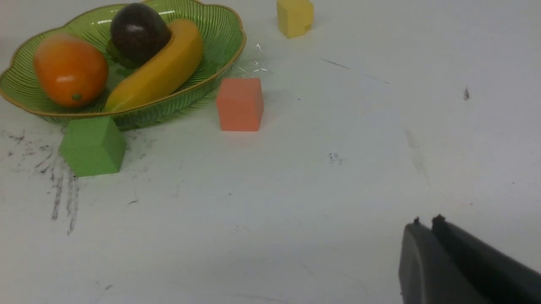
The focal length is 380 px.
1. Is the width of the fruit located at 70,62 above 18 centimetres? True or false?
False
